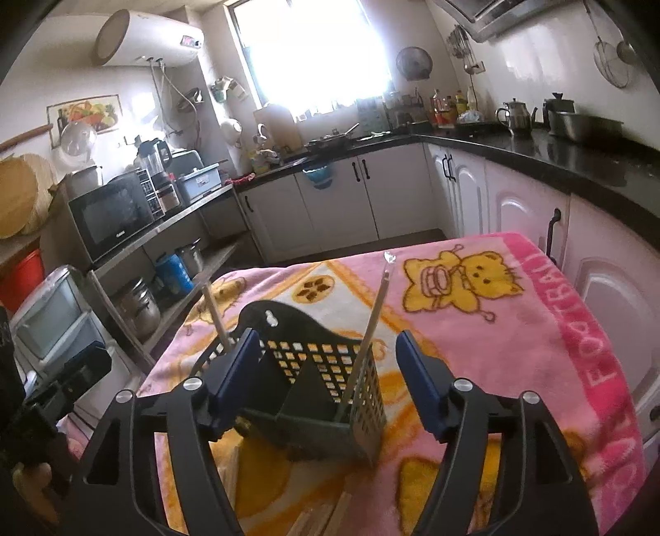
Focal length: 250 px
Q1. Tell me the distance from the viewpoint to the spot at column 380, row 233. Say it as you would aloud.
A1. One hundred sixty-six centimetres.

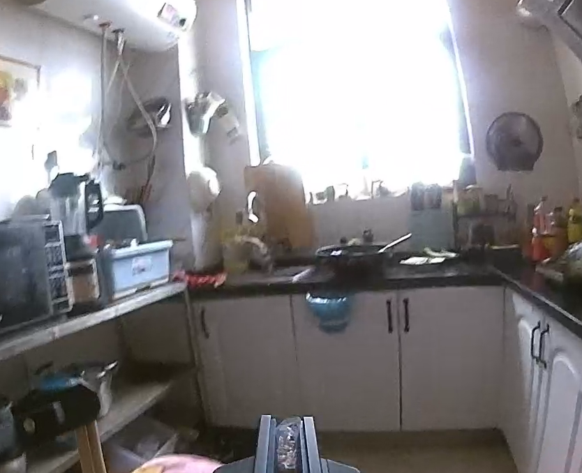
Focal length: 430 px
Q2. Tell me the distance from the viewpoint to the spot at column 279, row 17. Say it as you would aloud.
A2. Two hundred thirty-four centimetres.

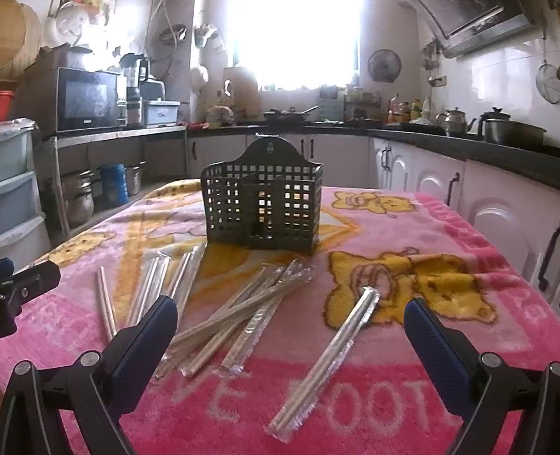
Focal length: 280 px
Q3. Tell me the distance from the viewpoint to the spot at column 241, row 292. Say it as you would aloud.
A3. Thirty-one centimetres.

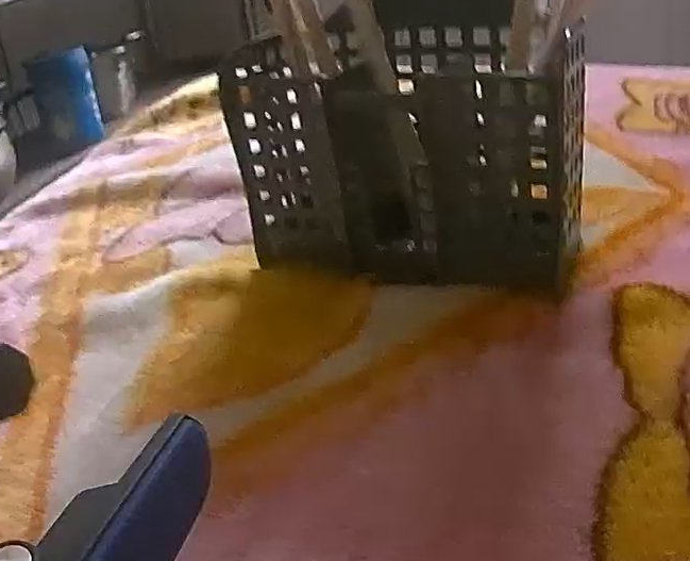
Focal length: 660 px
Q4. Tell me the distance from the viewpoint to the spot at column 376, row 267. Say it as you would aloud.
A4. Thirty-four centimetres.

